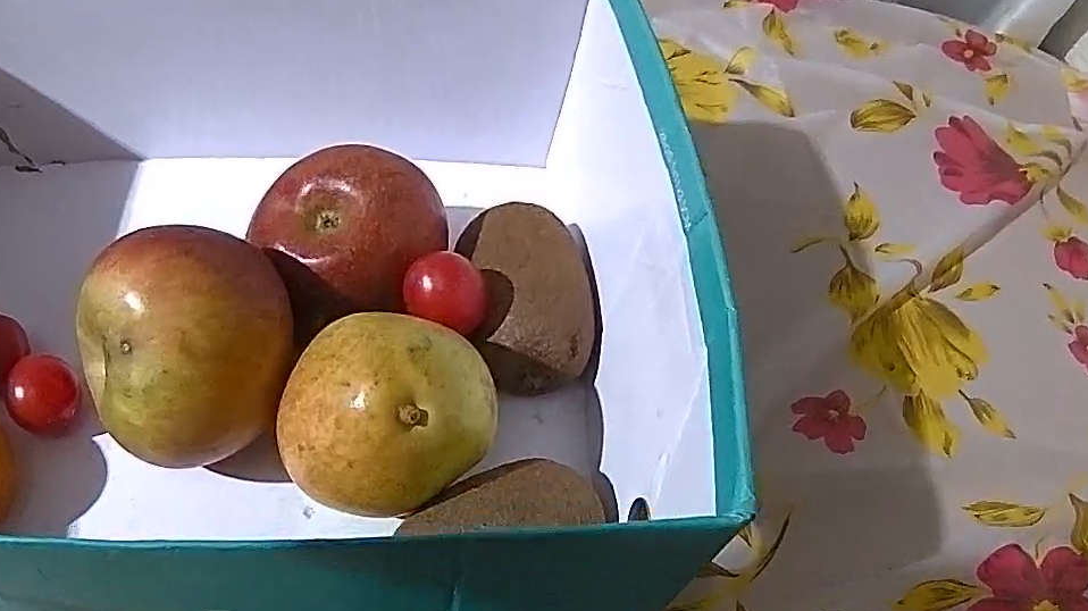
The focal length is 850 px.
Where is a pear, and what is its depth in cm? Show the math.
Location: (386, 408)
Edges: (284, 390), (492, 442)
Span in the image = √((492 - 284)² + (442 - 390)²) = 214 px
Physical span ≈ 5.7 cm
Depth = focal length · physical span / span in the image = 850 · 5.7 / 214 = 22.6 cm
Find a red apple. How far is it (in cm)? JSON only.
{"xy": [346, 220], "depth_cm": 24.9}
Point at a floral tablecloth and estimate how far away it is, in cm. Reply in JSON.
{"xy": [1020, 359], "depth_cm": 33.9}
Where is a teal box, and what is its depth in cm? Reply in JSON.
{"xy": [239, 584], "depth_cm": 15.3}
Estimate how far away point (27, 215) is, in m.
0.294
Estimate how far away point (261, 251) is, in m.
0.233
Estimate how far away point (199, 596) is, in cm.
15.4
